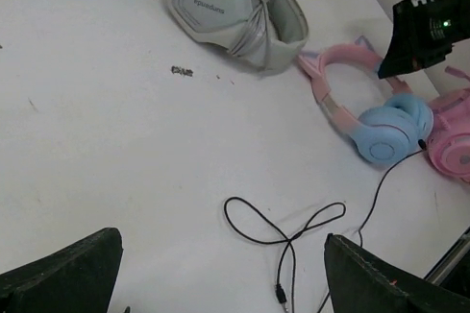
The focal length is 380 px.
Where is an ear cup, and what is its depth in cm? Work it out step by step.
Pixel: (385, 135)
Edge pixels: (371, 108), (399, 161)
Size in pixels = sqrt((399 - 371)^2 + (161 - 108)^2) = 60 px
True size ≈ 8.6 cm
Depth = focal length * true size / size in pixels = 380 * 8.6 / 60 = 54.5 cm
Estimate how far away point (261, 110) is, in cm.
49.1
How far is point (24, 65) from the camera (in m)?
0.357
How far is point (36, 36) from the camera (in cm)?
37.4
